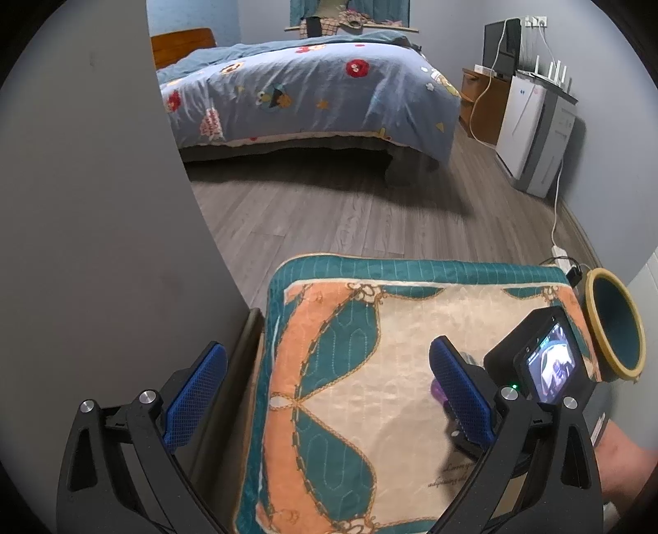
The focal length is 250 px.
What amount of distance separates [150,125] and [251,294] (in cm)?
49.5

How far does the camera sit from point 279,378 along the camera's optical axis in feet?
0.88

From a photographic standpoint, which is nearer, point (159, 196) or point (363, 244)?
point (159, 196)

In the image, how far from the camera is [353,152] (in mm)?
1106

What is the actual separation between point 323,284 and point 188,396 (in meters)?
0.27

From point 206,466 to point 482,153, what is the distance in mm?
1818

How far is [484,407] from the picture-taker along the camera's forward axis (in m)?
0.06

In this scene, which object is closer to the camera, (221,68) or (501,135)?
(221,68)

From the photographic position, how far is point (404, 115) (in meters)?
0.66

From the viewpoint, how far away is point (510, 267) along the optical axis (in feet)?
1.11

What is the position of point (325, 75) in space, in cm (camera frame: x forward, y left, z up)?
(66.7, 1.3, 66.2)

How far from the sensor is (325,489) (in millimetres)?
185

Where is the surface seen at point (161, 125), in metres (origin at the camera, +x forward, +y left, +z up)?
(0.189, 0.177, 0.154)

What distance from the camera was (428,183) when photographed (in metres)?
0.94

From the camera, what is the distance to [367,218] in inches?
31.45

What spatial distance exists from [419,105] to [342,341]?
2.441 ft
